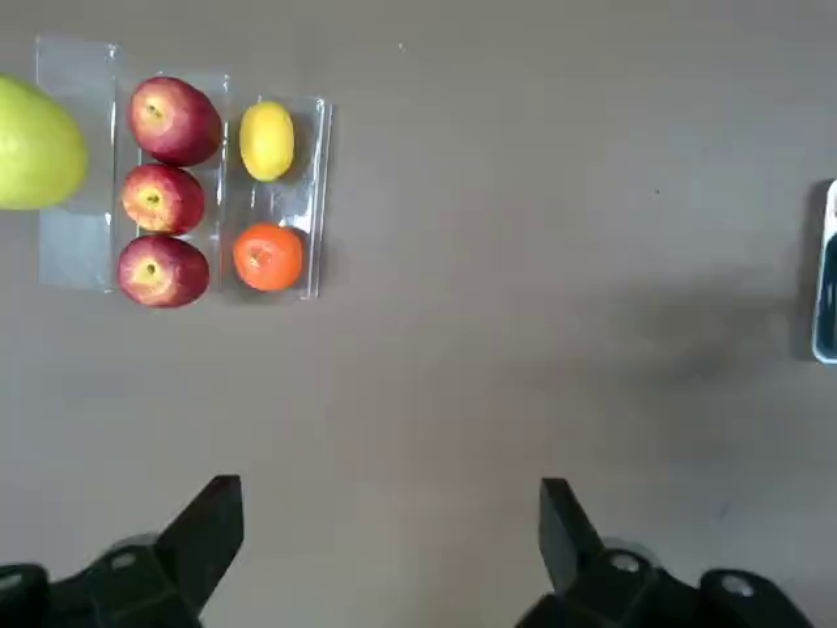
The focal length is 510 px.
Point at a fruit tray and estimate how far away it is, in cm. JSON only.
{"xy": [92, 77], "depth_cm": 47.7}
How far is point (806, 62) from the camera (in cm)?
54.1
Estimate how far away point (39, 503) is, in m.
0.716
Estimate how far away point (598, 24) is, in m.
0.555
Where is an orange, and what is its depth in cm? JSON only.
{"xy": [268, 249], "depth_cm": 54.7}
